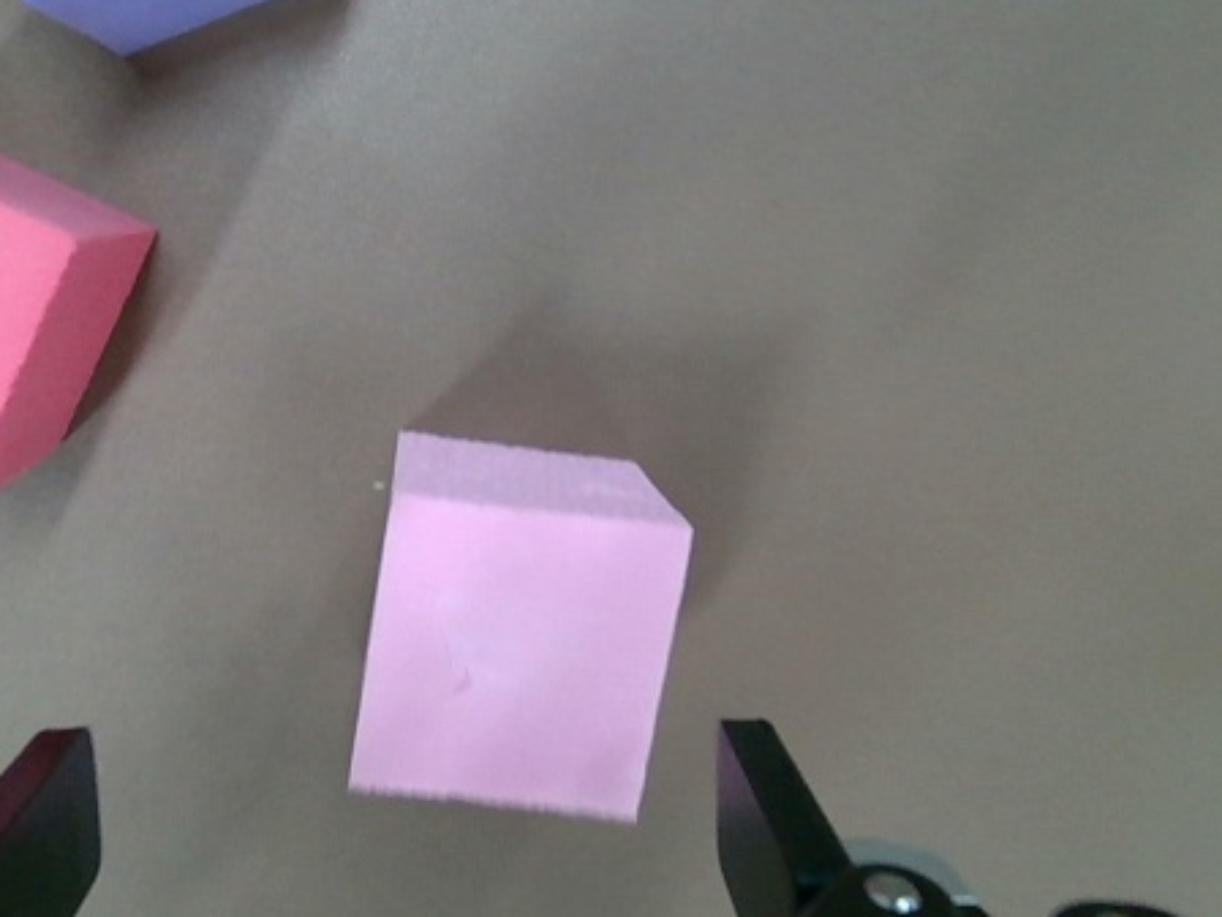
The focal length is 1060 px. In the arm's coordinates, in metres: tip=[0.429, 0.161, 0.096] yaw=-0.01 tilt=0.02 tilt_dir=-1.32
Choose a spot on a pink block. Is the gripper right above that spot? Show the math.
Pink block: at (534, 570)
Going straight down, the gripper lands at: (419, 631)
Gap right in the image ≈ 0.023 m
Gap up in the image ≈ 0.012 m
Image right, in the arm's axes = (cos(yaw), sin(yaw)) = (cos(-0.01), sin(-0.01)) = (1.000, -0.010)
Image up, in the arm's axes = (-sin(yaw), cos(yaw)) = (0.010, 1.000)
Move = gap right * image right + gap up * image up = 0.023 * (1.000, -0.010) + 0.012 * (0.010, 1.000) = (0.023, 0.012) m
New position = tip + move = (0.429, 0.161) + (0.023, 0.012) = (0.452, 0.173) m
Distance to move = sqrt(0.023^2 + 0.012^2) = 0.026 m
Lined up (within 0.02 m)? 0.026 >= 0.02, so no
